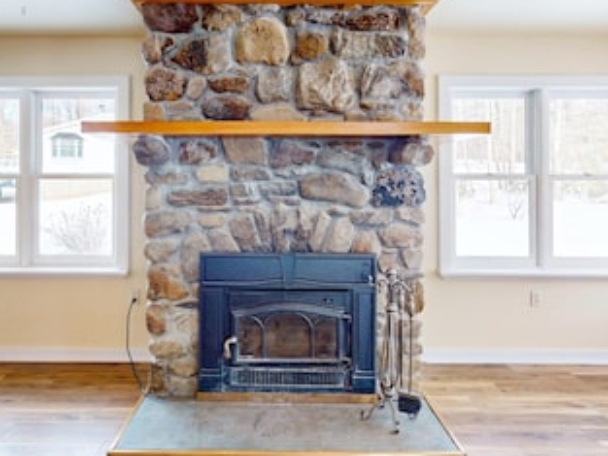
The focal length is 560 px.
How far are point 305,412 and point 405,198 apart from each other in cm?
123

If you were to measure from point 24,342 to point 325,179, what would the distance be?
2.51 metres

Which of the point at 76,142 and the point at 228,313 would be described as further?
the point at 76,142

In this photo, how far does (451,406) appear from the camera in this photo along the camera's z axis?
3.26m

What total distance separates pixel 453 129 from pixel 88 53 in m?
2.57

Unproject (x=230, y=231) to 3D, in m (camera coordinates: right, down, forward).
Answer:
(-0.41, 0.01, 3.00)

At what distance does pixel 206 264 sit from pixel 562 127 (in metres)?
2.78

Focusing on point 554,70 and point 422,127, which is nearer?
point 422,127

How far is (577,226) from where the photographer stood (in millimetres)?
4164

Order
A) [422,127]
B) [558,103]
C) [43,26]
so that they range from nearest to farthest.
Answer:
[422,127]
[43,26]
[558,103]

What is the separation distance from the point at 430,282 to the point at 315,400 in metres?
1.37

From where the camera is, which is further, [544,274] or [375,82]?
[544,274]

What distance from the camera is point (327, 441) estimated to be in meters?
2.65

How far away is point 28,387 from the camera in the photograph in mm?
3402

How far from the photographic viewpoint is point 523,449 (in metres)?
2.80

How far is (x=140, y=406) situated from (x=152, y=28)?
6.58ft

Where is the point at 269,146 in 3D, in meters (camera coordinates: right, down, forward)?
(-0.20, -0.45, 2.98)

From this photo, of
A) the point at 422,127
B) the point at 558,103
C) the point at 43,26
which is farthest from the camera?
the point at 558,103

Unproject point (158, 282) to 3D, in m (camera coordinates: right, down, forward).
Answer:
(-0.80, 0.29, 3.01)

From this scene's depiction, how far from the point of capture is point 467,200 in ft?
13.4

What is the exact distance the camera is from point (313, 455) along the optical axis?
8.34 ft

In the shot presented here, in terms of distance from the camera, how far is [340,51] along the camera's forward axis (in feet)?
9.60

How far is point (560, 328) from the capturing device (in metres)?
4.09
